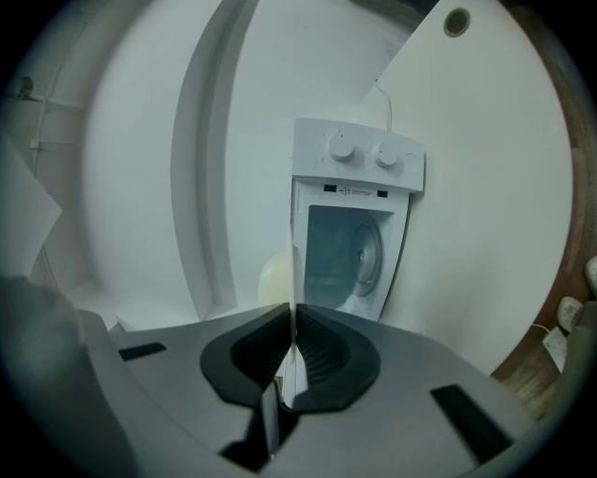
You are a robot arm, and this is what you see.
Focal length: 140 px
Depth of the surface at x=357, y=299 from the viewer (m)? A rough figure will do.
0.40 m
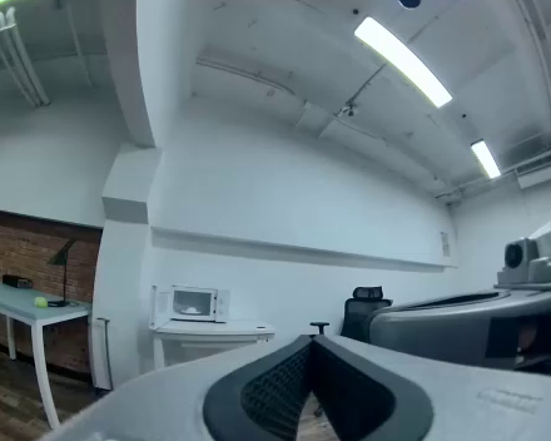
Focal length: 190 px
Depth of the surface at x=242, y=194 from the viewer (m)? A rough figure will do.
1.94 m
